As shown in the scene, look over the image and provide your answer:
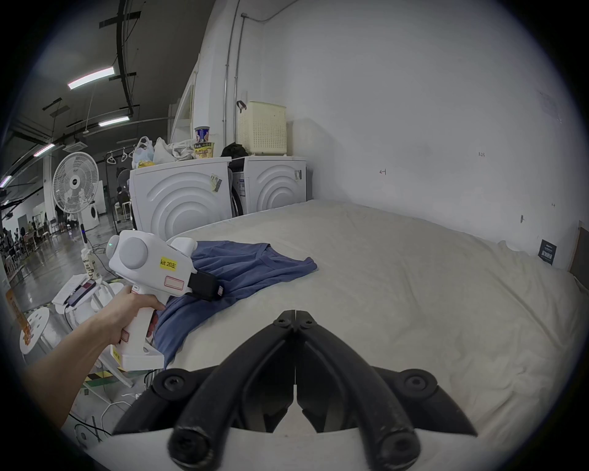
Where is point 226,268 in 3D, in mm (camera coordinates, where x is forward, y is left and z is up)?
(386, 160, -78)

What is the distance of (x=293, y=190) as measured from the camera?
1305mm

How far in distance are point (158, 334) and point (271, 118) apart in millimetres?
1536

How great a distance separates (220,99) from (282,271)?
6.565 feet

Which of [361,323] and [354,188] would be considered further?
[354,188]

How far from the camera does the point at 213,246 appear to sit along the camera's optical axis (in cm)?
51.9

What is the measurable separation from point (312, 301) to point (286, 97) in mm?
1885

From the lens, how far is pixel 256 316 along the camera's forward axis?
0.284 metres

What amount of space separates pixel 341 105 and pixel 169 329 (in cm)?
153.4

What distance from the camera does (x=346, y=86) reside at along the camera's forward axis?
95.6 cm

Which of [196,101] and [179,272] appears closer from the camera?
[179,272]

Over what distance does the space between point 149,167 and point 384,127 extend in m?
1.371

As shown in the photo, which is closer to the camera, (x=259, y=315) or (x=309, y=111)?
(x=259, y=315)

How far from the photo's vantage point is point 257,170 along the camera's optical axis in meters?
1.035

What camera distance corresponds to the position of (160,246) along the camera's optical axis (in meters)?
0.184

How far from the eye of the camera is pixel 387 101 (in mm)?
806

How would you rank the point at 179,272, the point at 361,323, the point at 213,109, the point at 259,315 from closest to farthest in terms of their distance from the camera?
the point at 179,272
the point at 361,323
the point at 259,315
the point at 213,109

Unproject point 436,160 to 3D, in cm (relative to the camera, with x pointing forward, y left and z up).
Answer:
(72.6, -81.9, 43.6)

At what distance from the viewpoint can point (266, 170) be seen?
108.2 centimetres

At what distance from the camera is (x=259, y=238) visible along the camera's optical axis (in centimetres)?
60.9

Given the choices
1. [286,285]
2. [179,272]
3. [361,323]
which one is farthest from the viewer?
[286,285]

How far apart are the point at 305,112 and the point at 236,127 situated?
80.8 cm

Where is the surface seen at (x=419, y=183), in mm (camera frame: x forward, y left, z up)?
(848, -753, 316)
